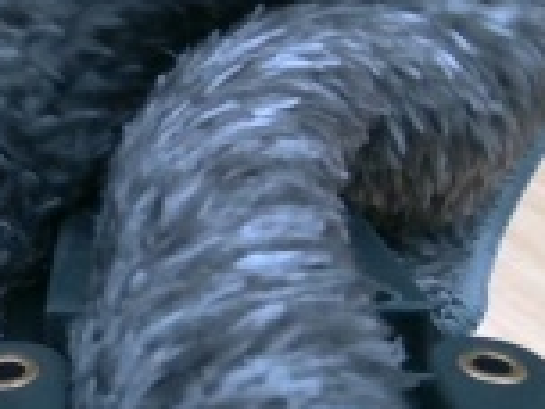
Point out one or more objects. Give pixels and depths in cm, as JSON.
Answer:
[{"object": "grey fuzzy cloth", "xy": [216, 170], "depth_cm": 8.1}]

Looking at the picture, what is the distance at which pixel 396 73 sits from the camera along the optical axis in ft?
0.300

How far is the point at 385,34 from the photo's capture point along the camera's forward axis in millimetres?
92

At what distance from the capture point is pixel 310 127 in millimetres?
85

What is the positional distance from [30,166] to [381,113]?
41mm

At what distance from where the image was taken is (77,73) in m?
0.087

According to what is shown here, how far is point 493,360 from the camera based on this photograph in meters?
0.079

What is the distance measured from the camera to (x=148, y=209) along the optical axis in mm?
81

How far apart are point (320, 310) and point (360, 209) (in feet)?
0.091

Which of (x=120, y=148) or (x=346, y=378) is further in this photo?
(x=120, y=148)

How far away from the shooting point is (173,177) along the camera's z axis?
8.2 centimetres

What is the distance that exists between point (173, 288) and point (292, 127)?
0.88 inches

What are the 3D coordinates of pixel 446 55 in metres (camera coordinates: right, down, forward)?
(0.020, -0.017, 0.095)

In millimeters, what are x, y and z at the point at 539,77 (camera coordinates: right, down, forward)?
(32, -16, 102)

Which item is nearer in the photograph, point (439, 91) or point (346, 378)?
point (346, 378)

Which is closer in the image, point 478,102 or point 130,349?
point 130,349

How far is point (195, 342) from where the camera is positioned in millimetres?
70

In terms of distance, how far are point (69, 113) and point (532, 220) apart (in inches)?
10.42
